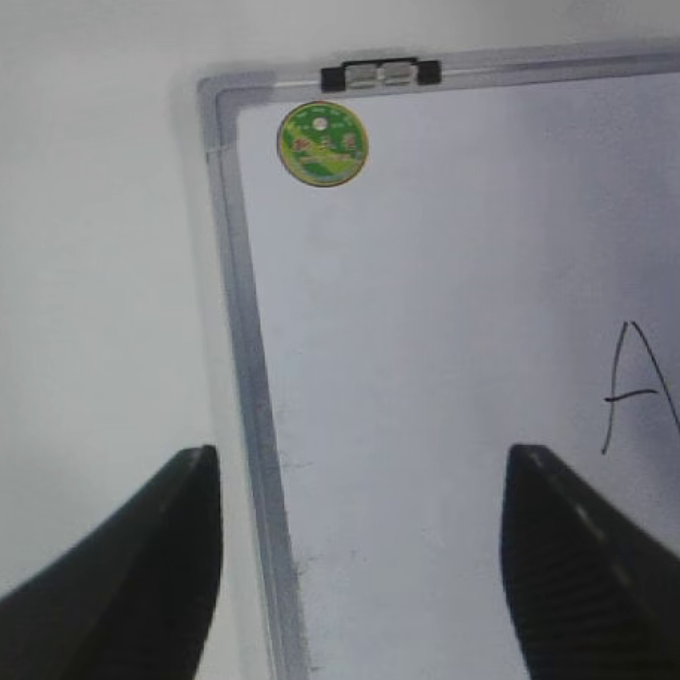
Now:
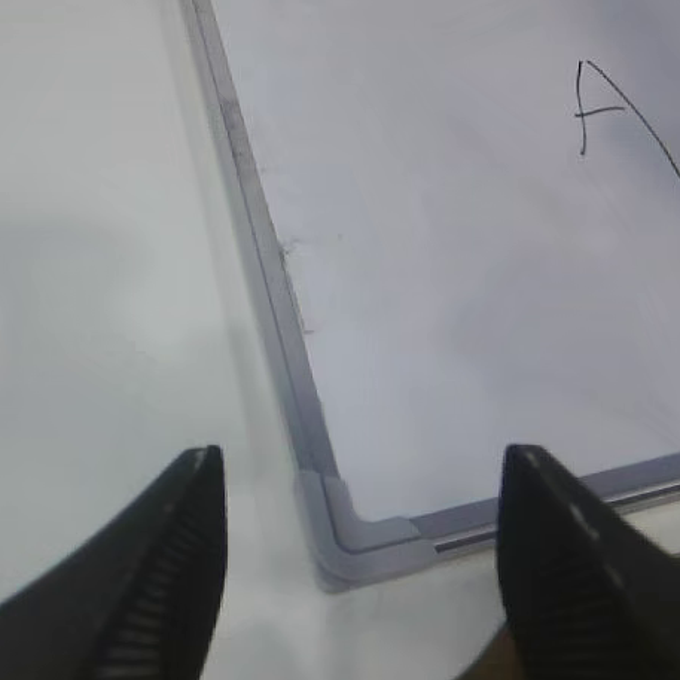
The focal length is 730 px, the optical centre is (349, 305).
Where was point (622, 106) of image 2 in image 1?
[656, 388]
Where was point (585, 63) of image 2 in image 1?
[630, 325]
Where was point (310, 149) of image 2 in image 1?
[334, 438]
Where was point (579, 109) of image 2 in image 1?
[611, 391]
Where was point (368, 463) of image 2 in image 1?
out of view
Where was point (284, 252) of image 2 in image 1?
[298, 572]
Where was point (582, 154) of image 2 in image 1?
[603, 451]
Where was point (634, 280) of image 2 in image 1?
hidden
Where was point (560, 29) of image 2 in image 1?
[612, 272]
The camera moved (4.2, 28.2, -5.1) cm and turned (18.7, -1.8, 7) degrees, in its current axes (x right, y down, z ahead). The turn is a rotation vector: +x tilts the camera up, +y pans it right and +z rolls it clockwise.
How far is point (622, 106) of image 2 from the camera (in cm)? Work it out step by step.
In image 1: (656, 388)
Lens distortion: small
With the camera's turn undone = (656, 388) rotated by (-18.7, 1.8, -7) degrees = (737, 605)
Shift in y = 605 - 106 = 499 px
Pixels from centre = 605 - 305 = 300 px
Depth = (focal length × move down - pixels from centre × move ahead) / shift = (730 × 28.2 - 300 × (-5.1)) / 499 = (20586 - (-1530)) / 499 = 22116 / 499 = 44.3 cm
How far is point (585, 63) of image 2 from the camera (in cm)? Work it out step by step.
In image 1: (630, 325)
Lens distortion: small
With the camera's turn undone = (630, 325) rotated by (-18.7, 1.8, -7) degrees = (690, 536)
Shift in y = 536 - 63 = 473 px
Pixels from centre = 536 - 305 = 231 px
Depth = (focal length × move down - pixels from centre × move ahead) / shift = (730 × 28.2 - 231 × (-5.1)) / 473 = (20586 - (-1178.1)) / 473 = 21764.1 / 473 = 46.0 cm
